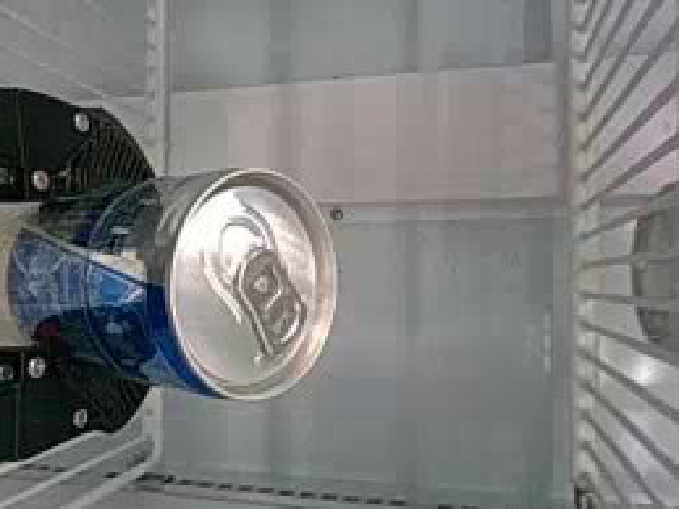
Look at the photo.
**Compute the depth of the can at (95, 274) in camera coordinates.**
12.6 cm

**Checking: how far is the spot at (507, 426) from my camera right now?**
36.4 cm

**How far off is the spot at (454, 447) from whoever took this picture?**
37.1 cm

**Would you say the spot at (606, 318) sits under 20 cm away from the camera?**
no

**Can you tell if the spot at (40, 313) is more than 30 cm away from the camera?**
no

